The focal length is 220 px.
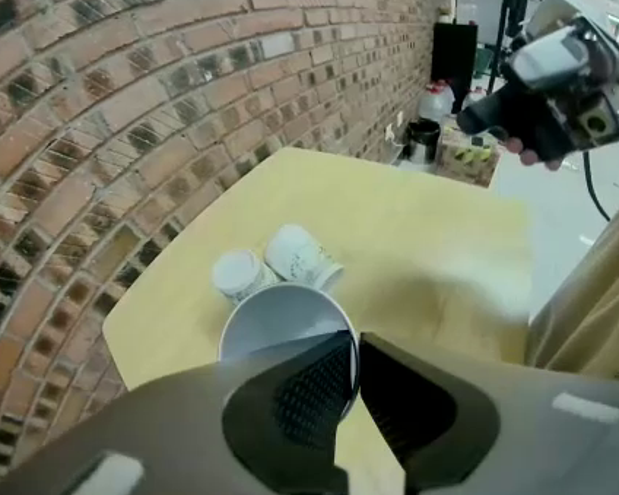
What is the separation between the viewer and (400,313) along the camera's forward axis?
0.251 meters

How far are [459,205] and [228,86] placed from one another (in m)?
0.525

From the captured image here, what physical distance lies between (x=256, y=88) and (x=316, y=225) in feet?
1.238

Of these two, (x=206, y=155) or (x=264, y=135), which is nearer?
(x=206, y=155)

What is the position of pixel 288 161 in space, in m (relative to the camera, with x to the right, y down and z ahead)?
(-0.057, -0.213, 0.529)

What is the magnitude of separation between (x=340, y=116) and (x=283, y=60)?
1.167ft

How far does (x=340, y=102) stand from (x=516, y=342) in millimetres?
876

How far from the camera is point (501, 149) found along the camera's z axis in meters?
1.436

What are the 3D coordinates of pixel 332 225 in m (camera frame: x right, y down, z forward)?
(0.037, -0.037, 0.365)

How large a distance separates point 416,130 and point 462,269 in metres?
1.586

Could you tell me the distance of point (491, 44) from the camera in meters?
1.430

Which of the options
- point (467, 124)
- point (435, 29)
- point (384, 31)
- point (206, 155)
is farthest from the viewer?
point (435, 29)

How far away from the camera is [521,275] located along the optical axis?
222 mm

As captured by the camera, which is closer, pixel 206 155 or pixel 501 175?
pixel 206 155

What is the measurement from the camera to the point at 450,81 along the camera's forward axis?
1.490 m

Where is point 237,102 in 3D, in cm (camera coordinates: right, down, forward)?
(-17.4, -31.8, 43.7)

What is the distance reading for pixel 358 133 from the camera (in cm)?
91.9

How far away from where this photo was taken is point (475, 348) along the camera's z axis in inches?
7.82

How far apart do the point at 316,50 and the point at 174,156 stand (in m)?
0.519

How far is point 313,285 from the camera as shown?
0.828ft

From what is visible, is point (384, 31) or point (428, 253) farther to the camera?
point (384, 31)

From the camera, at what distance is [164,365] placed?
0.286 metres

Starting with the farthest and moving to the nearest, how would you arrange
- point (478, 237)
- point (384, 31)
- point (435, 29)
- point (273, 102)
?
point (435, 29) > point (384, 31) > point (273, 102) > point (478, 237)
